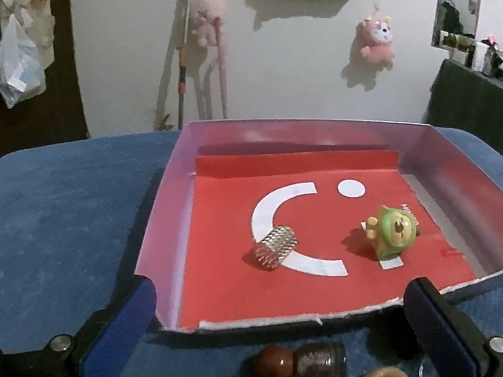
<question>If the camera's near clipping plane were pushed steadily outward, which of the silver spiked roller or the red-capped jar would get clipped first?
[a] the red-capped jar [b] the silver spiked roller</question>
<answer>a</answer>
<question>Were the photo printed and hung upside down on a wall, which of the silver spiked roller or the red-capped jar would be seen nearer the floor?
[a] the red-capped jar [b] the silver spiked roller</question>
<answer>b</answer>
